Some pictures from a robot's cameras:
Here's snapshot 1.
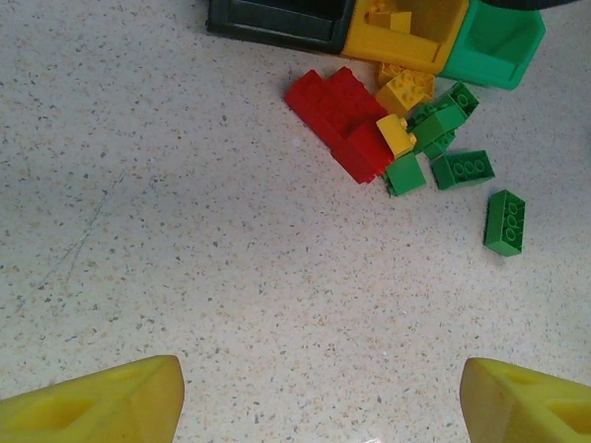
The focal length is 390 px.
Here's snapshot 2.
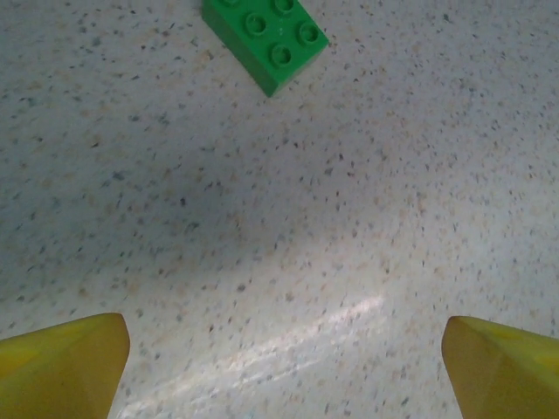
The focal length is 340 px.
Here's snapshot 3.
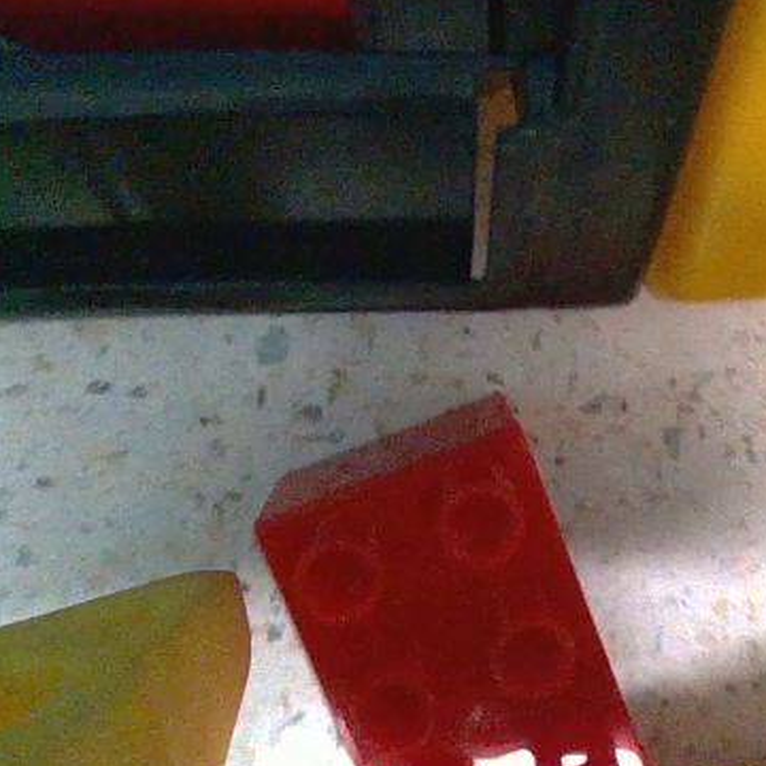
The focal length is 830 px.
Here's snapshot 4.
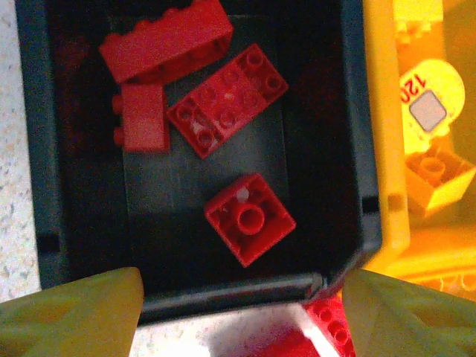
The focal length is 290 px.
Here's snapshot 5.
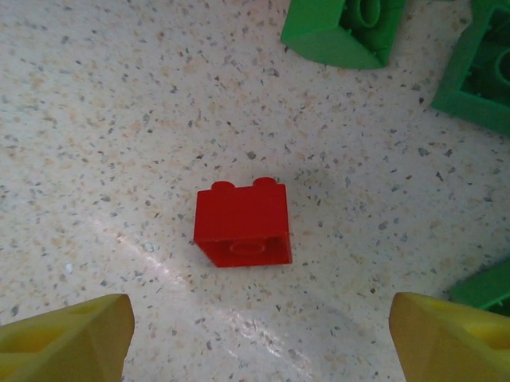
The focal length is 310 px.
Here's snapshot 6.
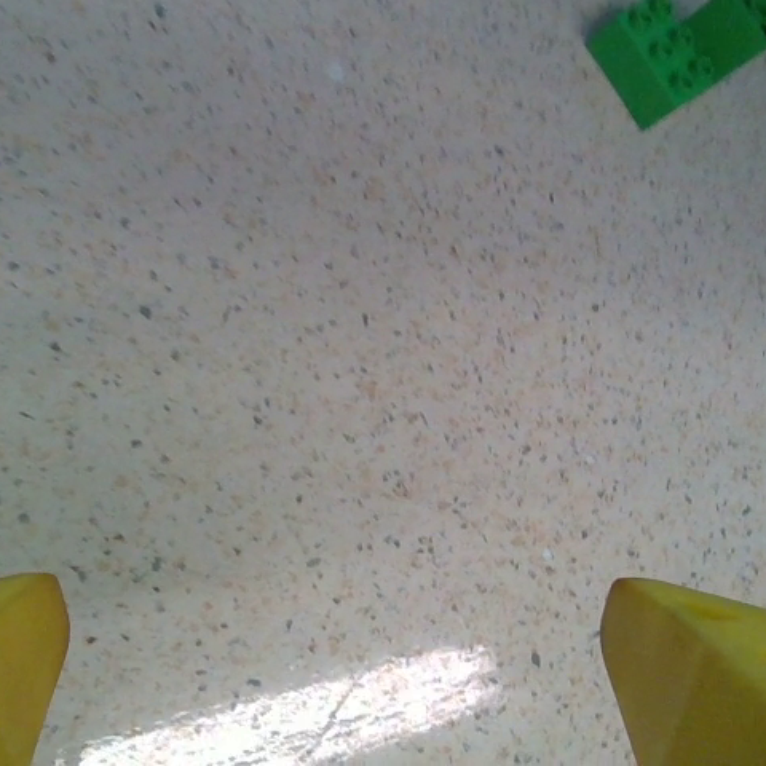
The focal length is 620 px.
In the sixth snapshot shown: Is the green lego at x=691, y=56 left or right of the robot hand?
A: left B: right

B

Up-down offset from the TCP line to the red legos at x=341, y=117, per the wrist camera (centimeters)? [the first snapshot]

1.3 cm up

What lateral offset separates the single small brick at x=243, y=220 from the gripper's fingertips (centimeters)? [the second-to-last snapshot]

0.6 cm to the left

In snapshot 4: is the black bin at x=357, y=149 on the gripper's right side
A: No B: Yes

B

